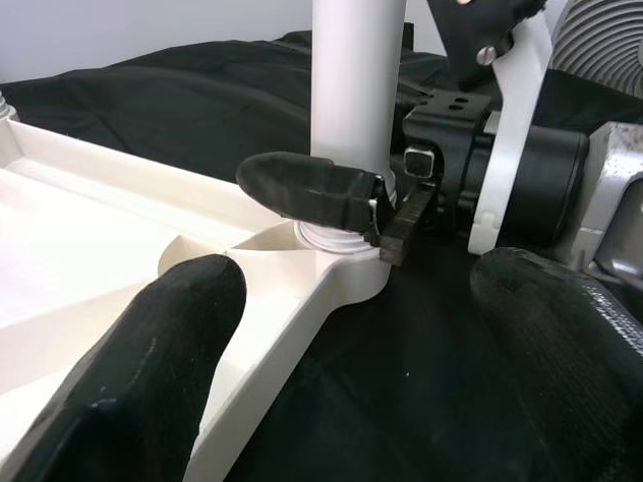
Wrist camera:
Depth estimate for the spot at pixel 427,190, please. No need to be exact.
Answer:
0.16 m.
0.3 m — is the spot at pixel 355,124 closer than that to the camera? Reply YES or NO.
Answer:
YES.
How much more distant from the viewpoint is the spot at pixel 419,178 than the spot at pixel 227,405? No need to be exact.
Answer:
0.03 m.
In this picture, how far from the camera is the spot at pixel 257,164? No need to be exact.
Answer:
0.17 m.
The spot at pixel 211,206 — depth? No need to be exact.
Answer:
0.23 m.
How far does the camera sit from the spot at pixel 131,166? No need to be exact.
Answer:
0.25 m.
Using depth, how far is the spot at pixel 257,164 from the spot at pixel 427,190? No need to be exact.
Answer:
0.07 m.
